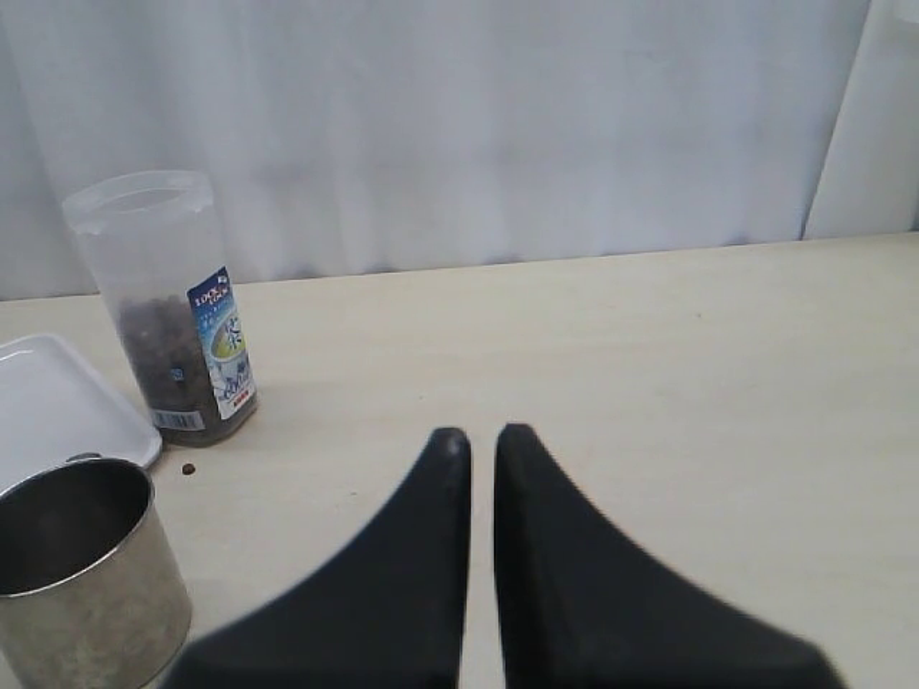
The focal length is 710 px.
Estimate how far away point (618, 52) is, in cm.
62.3
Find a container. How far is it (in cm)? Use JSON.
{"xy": [145, 226], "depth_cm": 40.7}
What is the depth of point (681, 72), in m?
0.632
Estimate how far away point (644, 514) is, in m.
0.396
